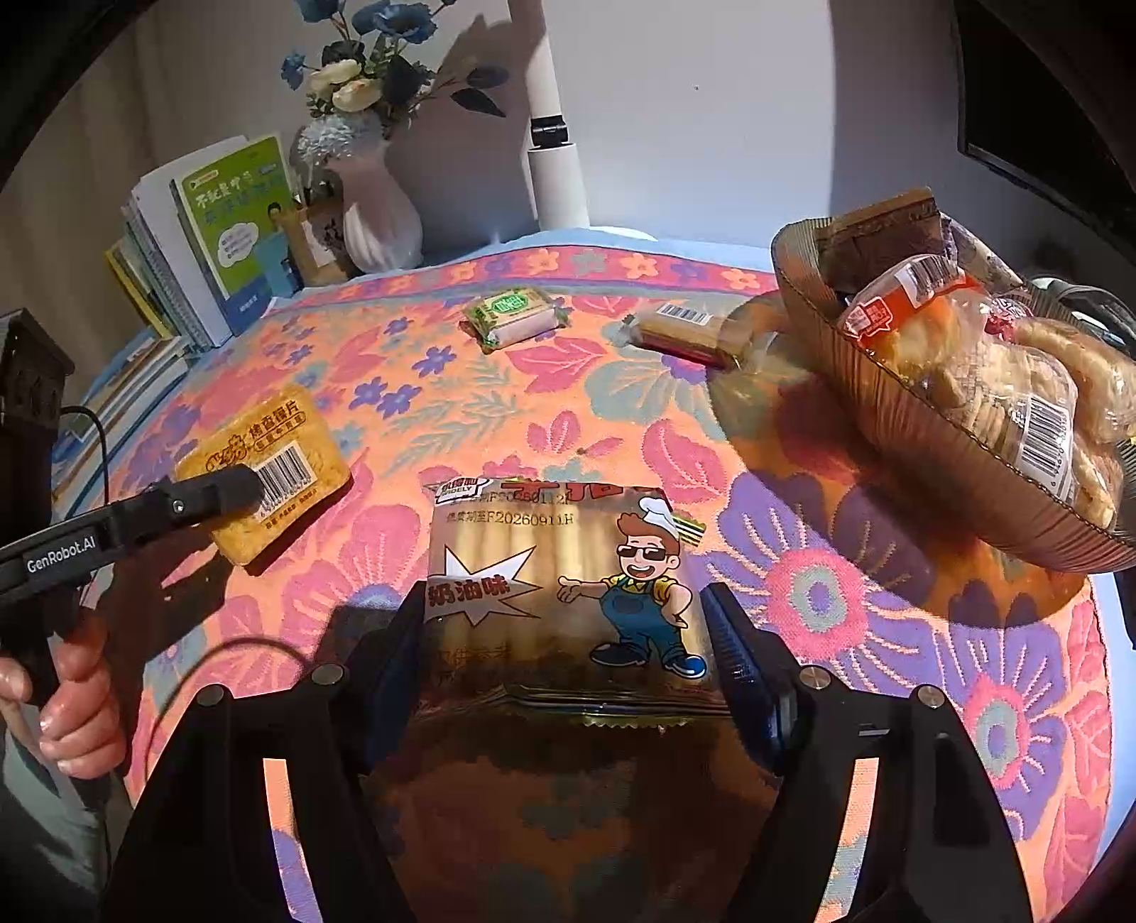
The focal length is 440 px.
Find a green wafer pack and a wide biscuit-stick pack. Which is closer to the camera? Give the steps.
Green wafer pack: at (514, 316), depth ~ 26.1 cm
Wide biscuit-stick pack: at (560, 568), depth ~ 11.3 cm
Comparison: 11.3 < 26.1
Closer to the camera: wide biscuit-stick pack
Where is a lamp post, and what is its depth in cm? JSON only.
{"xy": [558, 170], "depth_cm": 32.4}
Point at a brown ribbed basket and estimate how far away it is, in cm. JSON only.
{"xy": [923, 454], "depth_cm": 10.3}
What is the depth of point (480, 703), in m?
0.091
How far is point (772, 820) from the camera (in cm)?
4.3
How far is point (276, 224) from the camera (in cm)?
45.2
